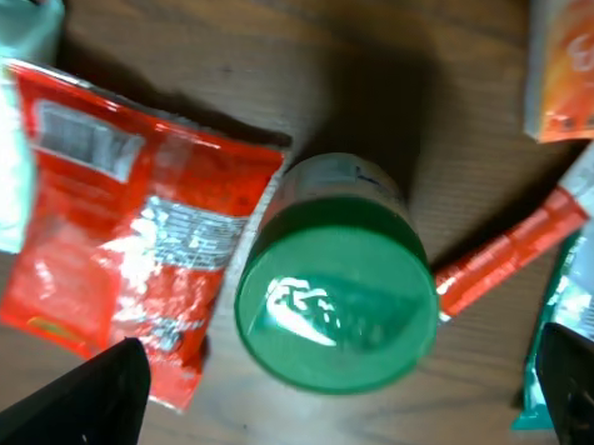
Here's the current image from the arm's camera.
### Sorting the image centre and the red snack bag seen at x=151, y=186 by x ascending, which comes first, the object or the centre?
The object.

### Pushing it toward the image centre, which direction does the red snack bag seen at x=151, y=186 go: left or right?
Right.

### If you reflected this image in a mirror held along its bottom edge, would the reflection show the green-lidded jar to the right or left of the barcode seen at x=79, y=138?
Right.

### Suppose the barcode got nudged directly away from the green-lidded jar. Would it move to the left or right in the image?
Left.

